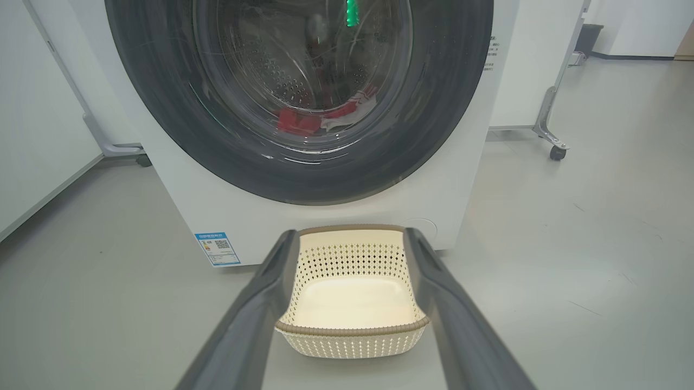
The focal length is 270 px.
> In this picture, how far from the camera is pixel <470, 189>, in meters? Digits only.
0.515
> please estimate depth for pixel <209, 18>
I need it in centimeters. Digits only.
34.4
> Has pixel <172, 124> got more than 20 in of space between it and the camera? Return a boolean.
False
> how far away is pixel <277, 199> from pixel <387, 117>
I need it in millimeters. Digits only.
224
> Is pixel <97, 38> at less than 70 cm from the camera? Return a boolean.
True
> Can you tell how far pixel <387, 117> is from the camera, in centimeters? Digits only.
41.1
